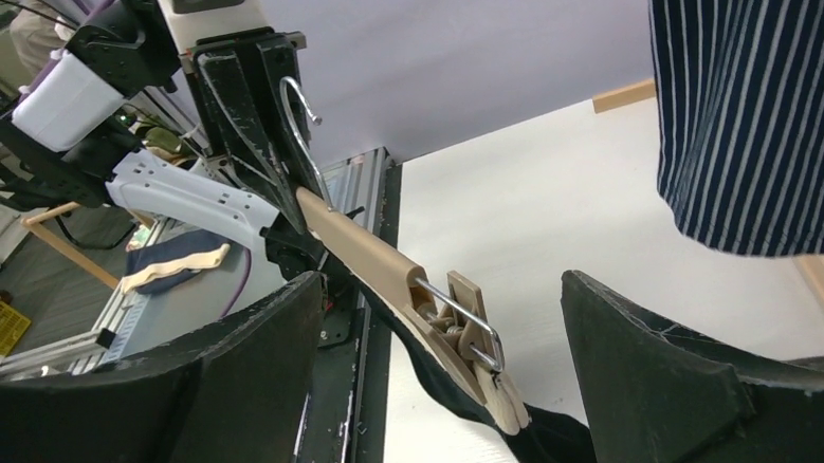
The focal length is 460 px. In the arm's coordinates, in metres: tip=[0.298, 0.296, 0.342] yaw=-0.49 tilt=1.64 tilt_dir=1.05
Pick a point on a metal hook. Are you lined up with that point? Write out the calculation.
Metal hook: pixel (288, 82)
Where the gripper would land if lowered straight down: (468, 322)
Error right in the picture ≈ -0.107 m
Error up in the picture ≈ 0.186 m
Picture right, in the arm's axes = (cos(yaw), sin(yaw)) = (cos(-0.49), sin(-0.49)) = (0.882, -0.471)
Picture up, in the arm's axes = (-sin(yaw), cos(yaw)) = (0.471, 0.882)
Move = error right · picture right + error up · picture up = -0.107 · (0.882, -0.471) + 0.186 · (0.471, 0.882) = (-0.007, 0.214) m
Target = tip + move = (0.298, 0.296) + (-0.007, 0.214) = (0.291, 0.510) m
Distance to move = √((-0.007)² + 0.214²) = 0.214 m
Lined up (within 0.02 m)? 0.214 ≥ 0.02, so no
